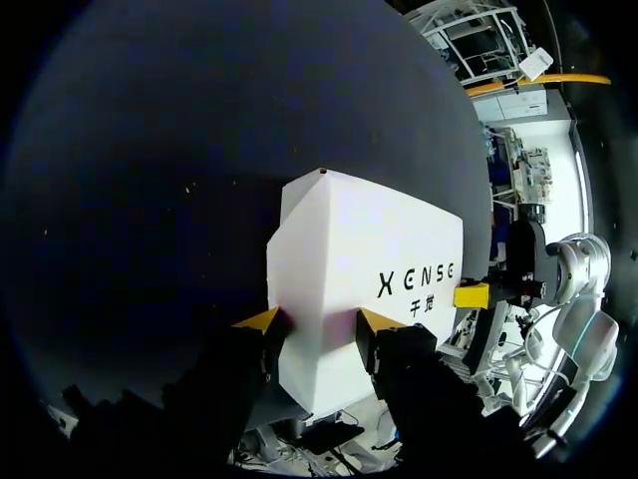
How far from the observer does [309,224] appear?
102 mm

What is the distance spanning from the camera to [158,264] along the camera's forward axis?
84 mm

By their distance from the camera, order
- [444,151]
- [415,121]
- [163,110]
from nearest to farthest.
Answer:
[163,110]
[415,121]
[444,151]

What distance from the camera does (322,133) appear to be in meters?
0.14

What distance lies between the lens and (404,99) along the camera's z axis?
0.669 feet

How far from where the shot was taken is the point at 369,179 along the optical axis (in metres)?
0.17

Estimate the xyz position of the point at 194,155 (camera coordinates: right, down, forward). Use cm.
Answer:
(-6.8, -4.2, 9.3)

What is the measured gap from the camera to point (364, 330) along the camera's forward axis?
9.5 centimetres

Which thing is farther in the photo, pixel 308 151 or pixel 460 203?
pixel 460 203

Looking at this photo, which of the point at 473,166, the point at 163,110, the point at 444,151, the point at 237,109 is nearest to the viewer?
the point at 163,110

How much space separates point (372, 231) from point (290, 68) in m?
0.13

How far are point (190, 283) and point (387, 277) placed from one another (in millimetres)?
113

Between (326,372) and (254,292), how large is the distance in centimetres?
6.3

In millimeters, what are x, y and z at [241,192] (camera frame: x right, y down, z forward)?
(-44, -23, 110)

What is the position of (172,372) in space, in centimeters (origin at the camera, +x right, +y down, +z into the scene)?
(-8.9, 8.3, 8.2)

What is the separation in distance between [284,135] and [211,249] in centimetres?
8.2

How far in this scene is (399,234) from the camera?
126 mm

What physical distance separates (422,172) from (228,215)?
21.0 cm

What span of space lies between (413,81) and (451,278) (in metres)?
0.27

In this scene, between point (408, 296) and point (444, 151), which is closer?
point (408, 296)

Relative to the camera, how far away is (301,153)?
0.426 ft

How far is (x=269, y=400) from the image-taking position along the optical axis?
11.8 cm

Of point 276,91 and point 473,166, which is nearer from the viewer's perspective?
point 276,91
